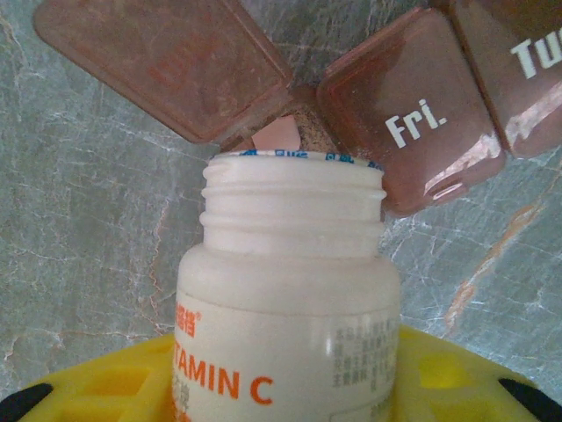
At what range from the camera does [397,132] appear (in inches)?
2.91

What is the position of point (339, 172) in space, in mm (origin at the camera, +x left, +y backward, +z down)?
(-11, -59, -7)

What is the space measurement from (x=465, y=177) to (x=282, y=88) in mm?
46

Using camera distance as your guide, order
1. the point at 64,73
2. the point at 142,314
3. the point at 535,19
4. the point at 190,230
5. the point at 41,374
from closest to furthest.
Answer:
the point at 535,19
the point at 64,73
the point at 190,230
the point at 142,314
the point at 41,374

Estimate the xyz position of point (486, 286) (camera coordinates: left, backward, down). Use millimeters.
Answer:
(-73, -118, 26)

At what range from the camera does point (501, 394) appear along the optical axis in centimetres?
5.6

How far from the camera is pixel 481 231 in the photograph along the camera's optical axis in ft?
0.356

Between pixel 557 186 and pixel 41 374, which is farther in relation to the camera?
pixel 41 374

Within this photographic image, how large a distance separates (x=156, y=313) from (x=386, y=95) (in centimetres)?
12.3

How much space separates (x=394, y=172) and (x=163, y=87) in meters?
0.052

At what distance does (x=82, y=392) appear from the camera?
2.41 inches

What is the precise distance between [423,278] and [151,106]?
10.2 cm

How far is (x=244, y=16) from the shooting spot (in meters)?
0.057

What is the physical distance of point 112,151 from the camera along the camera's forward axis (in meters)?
0.108

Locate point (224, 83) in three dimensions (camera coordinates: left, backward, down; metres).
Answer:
(0.010, -0.064, -0.024)

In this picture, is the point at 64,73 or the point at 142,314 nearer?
the point at 64,73

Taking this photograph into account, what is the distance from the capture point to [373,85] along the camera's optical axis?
70 mm

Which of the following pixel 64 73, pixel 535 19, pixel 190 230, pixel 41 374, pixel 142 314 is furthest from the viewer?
pixel 41 374

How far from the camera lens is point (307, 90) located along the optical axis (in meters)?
0.075

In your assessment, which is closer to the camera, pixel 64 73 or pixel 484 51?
pixel 484 51

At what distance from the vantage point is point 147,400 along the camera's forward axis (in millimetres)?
59

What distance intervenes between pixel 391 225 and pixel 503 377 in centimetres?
5.6

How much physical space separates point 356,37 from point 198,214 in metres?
0.072
